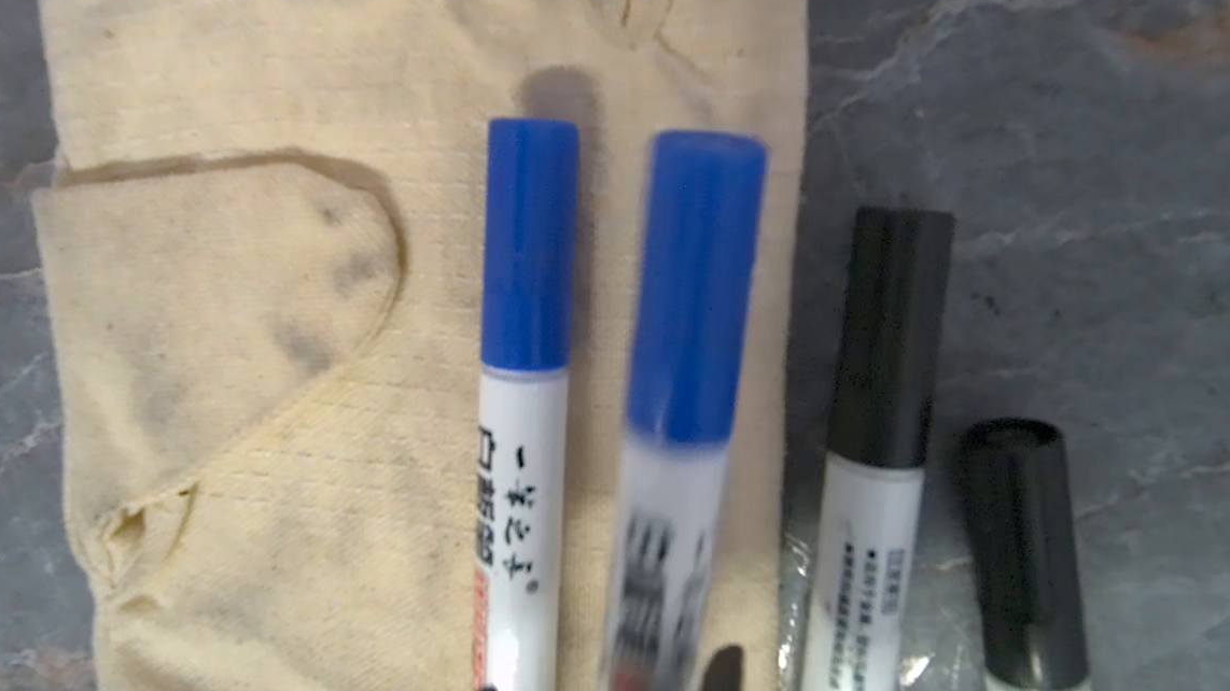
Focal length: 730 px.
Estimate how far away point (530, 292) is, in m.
0.104
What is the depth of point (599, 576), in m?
0.124
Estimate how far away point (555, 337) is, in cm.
10.6
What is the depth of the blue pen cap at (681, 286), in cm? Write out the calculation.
Actual size ~ 1.4 cm
Opposite edges: (641, 281), (749, 295)
Size in the image = sqrt((749 - 641)**2 + (295 - 281)**2) = 109 px
Distance from the camera = focal length * actual size / size in the image = 730 * 1.4 / 109 = 9.4 cm
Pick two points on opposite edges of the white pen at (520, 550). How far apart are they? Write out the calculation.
Actual size ~ 1.3 cm
Opposite edges: (476, 549), (560, 552)
Size in the image = sqrt((560 - 476)**2 + (552 - 549)**2) = 84 px
